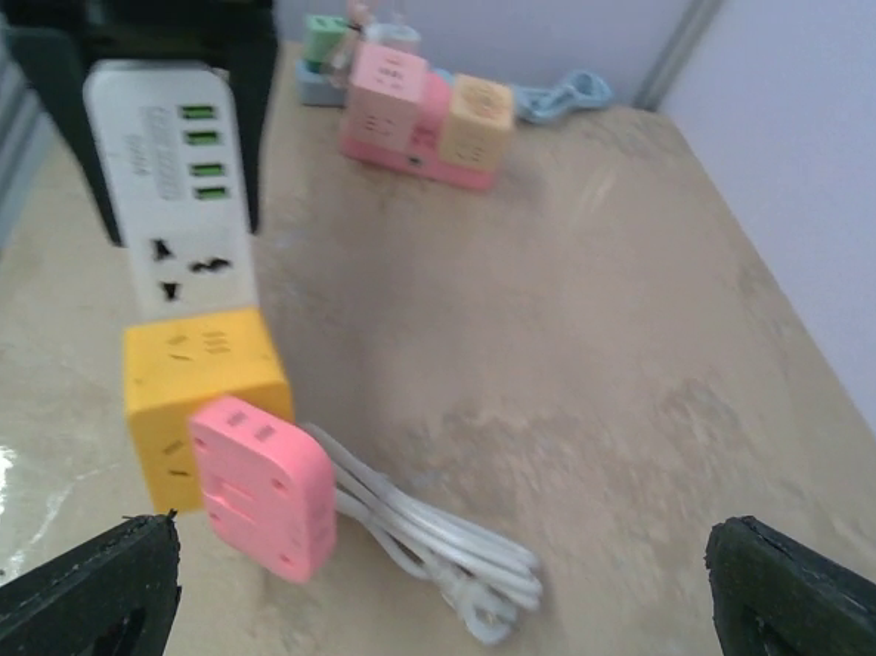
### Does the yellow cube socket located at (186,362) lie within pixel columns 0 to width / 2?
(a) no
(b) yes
b

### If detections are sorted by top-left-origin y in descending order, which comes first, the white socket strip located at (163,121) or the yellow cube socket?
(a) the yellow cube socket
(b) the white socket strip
a

